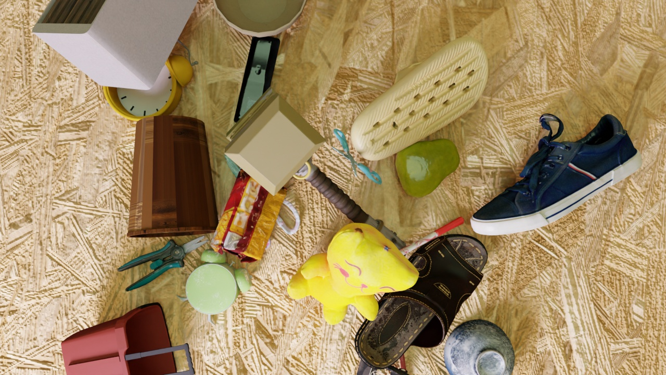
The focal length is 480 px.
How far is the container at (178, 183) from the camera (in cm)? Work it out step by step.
Edge pixels: (170, 114), (170, 236)
Physical size across the line of sight ≈ 18.3 cm
Apparent size = 236 - 114 = 122 px
Depth = focal length · physical size / apparent size = 480 · 18.3 / 122 = 72.0 cm
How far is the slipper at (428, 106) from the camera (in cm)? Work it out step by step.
Edge pixels: (355, 149), (486, 57)
Physical size across the line of sight ≈ 25.5 cm
Apparent size = √((486 - 355)² + (149 - 57)²) = 160 px
Depth = focal length · physical size / apparent size = 480 · 25.5 / 160 = 76.5 cm
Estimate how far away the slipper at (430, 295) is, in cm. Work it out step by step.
Edge pixels: (469, 236), (370, 371)
Physical size across the line of sight ≈ 26.0 cm
Apparent size = √((469 - 370)² + (371 - 236)²) = 167 px
Depth = focal length · physical size / apparent size = 480 · 26.0 / 167 = 74.7 cm
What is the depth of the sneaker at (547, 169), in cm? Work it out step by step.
Edge pixels: (470, 221), (622, 125)
Physical size across the line of sight ≈ 28.3 cm
Apparent size = √((622 - 470)² + (221 - 125)²) = 180 px
Depth = focal length · physical size / apparent size = 480 · 28.3 / 180 = 75.5 cm
